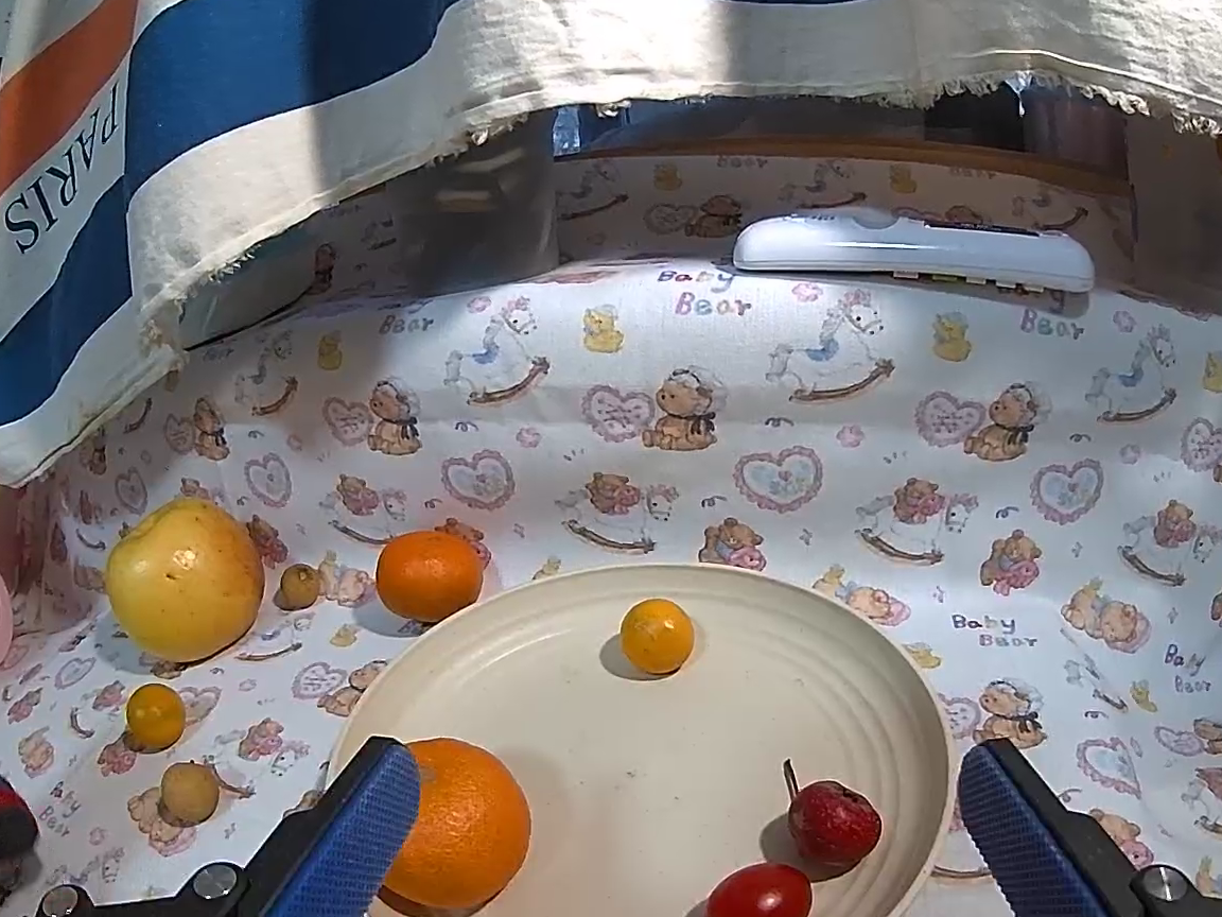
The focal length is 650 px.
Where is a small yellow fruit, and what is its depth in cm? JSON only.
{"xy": [657, 637], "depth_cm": 23.7}
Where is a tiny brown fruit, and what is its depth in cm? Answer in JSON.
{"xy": [299, 587], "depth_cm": 30.0}
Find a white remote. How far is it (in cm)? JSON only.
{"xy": [914, 258], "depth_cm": 20.8}
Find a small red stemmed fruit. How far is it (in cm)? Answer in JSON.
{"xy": [835, 823], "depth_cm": 15.9}
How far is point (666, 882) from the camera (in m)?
0.17
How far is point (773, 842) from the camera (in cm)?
17.8
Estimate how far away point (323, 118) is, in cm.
17.4
